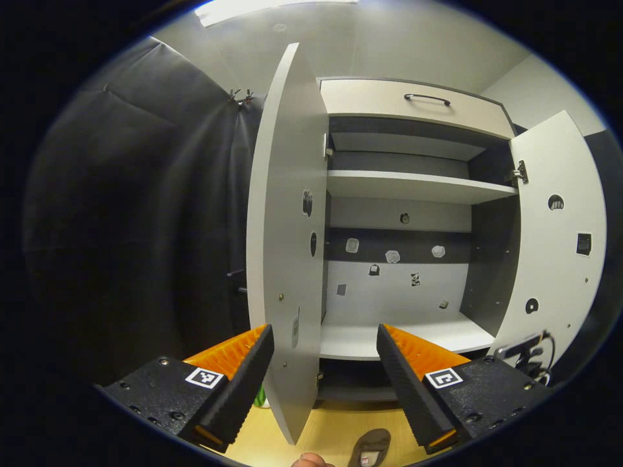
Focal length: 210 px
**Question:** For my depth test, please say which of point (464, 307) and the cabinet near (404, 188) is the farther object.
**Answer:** point (464, 307)

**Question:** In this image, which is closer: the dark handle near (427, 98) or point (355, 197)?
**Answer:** dark handle near (427, 98)

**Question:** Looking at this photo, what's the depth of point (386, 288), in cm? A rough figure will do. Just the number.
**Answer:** 61

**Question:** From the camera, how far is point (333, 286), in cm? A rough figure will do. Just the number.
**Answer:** 64

